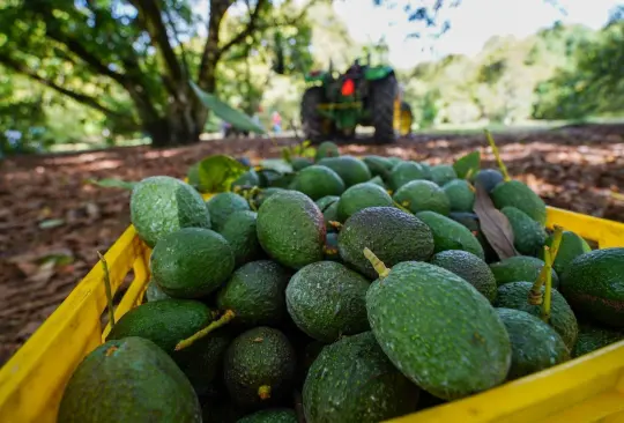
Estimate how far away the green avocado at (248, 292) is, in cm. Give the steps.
Opposite edges: (216, 298), (284, 298)
Actual span ≈ 6.9 cm
Apparent span = 284 - 216 = 68 px
Focal length ≈ 320 px
Distance = focal length × actual span / apparent span = 320 × 6.9 / 68 = 32.5 cm
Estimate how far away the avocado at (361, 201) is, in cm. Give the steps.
Opposite edges: (337, 210), (390, 195)
Actual span ≈ 6.8 cm
Apparent span = √((390 - 337)² + (210 - 195)²) = 55 px
Distance = focal length × actual span / apparent span = 320 × 6.8 / 55 = 39.6 cm
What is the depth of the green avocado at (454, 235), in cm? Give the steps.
Opposite edges: (415, 214), (484, 259)
Actual span ≈ 9.3 cm
Apparent span = √((484 - 415)² + (259 - 214)²) = 82 px
Distance = focal length × actual span / apparent span = 320 × 9.3 / 82 = 36.3 cm
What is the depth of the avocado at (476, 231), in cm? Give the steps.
Opposite edges: (458, 211), (499, 260)
Actual span ≈ 8.7 cm
Apparent span = √((499 - 458)² + (260 - 211)²) = 64 px
Distance = focal length × actual span / apparent span = 320 × 8.7 / 64 = 43.5 cm
